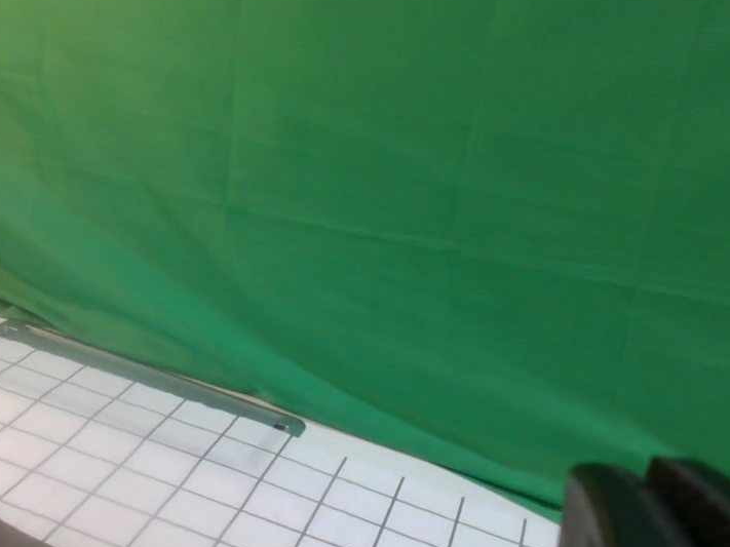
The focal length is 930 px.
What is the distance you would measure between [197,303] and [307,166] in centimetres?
16.6

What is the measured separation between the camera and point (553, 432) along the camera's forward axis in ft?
2.450

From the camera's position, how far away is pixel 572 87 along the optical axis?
67.5cm

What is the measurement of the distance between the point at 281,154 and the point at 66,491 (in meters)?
0.311

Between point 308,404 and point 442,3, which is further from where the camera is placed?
point 308,404

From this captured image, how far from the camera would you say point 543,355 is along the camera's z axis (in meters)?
0.735

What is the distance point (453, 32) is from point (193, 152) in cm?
24.0

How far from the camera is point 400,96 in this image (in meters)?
0.715

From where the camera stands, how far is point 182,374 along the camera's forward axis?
2.734 feet

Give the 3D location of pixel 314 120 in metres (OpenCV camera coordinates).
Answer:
(-0.040, -0.122, 0.742)

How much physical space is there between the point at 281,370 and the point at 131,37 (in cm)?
31.1

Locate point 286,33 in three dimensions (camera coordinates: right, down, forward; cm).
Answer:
(-6.1, -18.8, 73.1)

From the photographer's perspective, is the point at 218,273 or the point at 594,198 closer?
the point at 594,198

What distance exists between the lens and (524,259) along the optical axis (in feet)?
2.360

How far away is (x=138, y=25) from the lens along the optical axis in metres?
0.770

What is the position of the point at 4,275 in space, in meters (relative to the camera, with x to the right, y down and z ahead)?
(-0.345, 0.002, 0.873)

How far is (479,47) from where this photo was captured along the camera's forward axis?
0.687 metres

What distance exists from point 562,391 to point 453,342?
92 mm

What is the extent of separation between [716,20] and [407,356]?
0.334 m

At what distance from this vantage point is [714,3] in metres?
0.632
